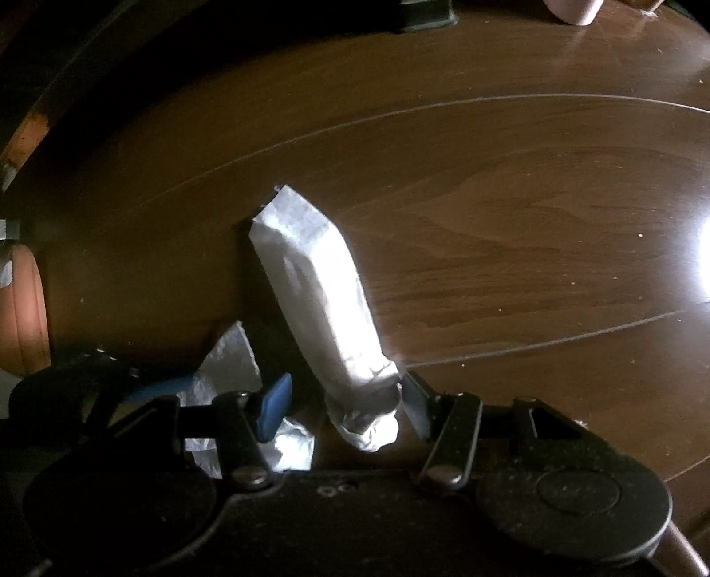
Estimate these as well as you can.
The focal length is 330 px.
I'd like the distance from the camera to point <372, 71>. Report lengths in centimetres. Approx. 16.0 centimetres
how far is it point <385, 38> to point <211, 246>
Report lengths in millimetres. Approx. 174 millimetres
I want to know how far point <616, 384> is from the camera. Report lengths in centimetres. Approx. 15.0 centimetres
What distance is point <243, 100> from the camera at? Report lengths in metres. Approx. 0.180 metres
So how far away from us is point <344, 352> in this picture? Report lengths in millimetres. Approx. 142 millimetres
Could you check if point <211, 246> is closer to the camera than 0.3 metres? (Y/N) Y
